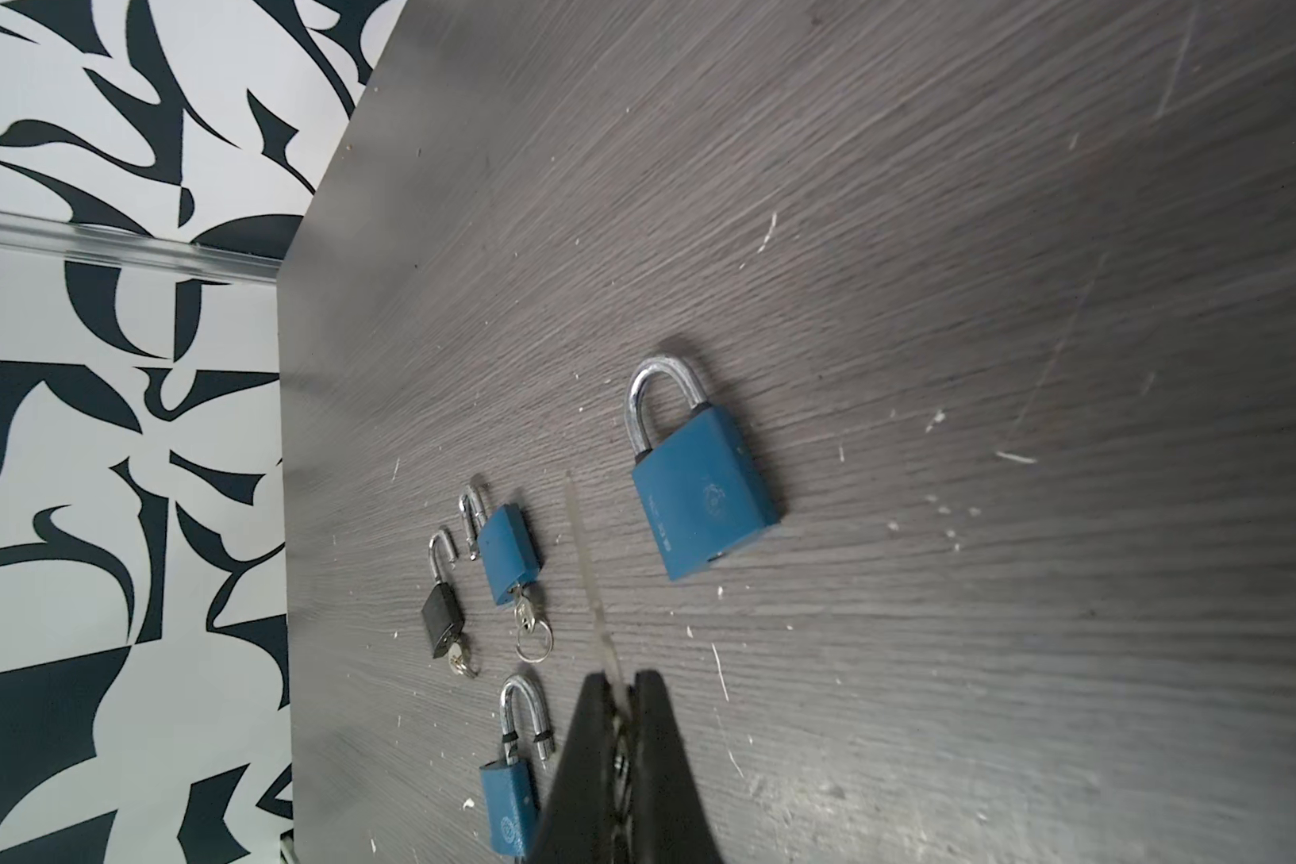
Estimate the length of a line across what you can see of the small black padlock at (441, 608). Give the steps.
True size ≈ 7.0 cm
Edge pixels: (433, 535), (447, 651)
Size in the image = √((447 − 433)² + (651 − 535)²) = 117 px
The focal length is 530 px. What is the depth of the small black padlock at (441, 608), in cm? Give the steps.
Depth = focal length × true size / size in the image = 530 × 7.0 / 117 = 31.7 cm
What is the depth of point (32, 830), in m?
0.571
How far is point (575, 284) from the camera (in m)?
0.247
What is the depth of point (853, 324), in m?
0.149
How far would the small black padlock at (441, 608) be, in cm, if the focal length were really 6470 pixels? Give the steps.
Depth = focal length × true size / size in the image = 6470 × 7.0 / 117 = 387.1 cm
